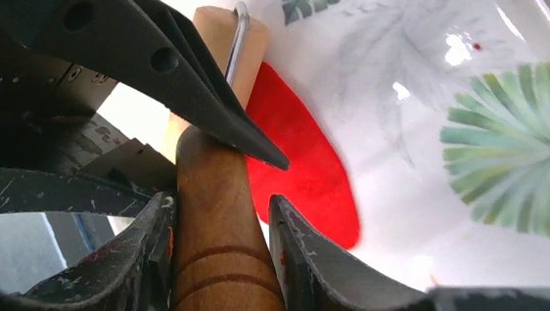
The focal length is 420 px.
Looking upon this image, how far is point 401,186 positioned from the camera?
0.695 ft

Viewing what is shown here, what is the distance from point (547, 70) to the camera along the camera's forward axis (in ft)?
0.56

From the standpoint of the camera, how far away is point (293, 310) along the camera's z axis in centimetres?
9.7

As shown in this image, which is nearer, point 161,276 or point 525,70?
point 161,276

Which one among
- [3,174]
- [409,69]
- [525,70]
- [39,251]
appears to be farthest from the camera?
[39,251]

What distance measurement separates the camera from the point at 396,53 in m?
0.20

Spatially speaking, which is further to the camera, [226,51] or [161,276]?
[226,51]

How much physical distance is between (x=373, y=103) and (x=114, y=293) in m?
0.17

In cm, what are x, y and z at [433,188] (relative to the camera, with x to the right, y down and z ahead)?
(7.3, 1.5, 20.4)

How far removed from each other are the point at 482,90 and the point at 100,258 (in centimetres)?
16.6

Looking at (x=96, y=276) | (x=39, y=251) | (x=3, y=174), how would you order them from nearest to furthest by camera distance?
(x=96, y=276) → (x=3, y=174) → (x=39, y=251)

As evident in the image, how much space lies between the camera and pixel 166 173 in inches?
6.78

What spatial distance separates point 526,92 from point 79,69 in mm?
172

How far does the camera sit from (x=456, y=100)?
0.19 meters

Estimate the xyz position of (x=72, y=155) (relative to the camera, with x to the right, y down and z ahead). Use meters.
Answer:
(-0.068, 0.000, 0.137)

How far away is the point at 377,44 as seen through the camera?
0.674 feet

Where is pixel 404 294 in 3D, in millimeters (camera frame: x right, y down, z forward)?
(20, 22, 69)

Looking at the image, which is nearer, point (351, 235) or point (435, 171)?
point (435, 171)

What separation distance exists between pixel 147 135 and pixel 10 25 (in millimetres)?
233

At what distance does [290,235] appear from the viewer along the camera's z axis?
0.11 m

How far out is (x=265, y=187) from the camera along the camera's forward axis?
0.25 metres

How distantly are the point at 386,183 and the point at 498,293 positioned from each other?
183 millimetres

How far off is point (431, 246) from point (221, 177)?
0.12 metres
